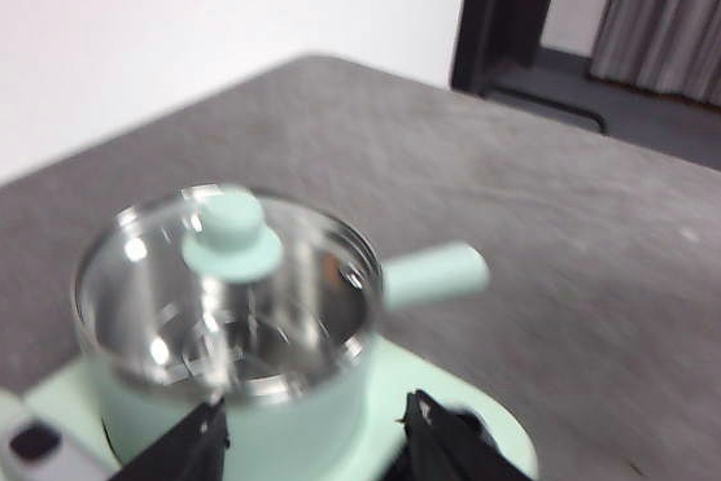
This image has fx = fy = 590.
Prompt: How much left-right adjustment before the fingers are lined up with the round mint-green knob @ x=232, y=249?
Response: Around 4.3 centimetres to the left.

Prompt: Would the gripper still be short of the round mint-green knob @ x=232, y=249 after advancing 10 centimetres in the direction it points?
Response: Yes

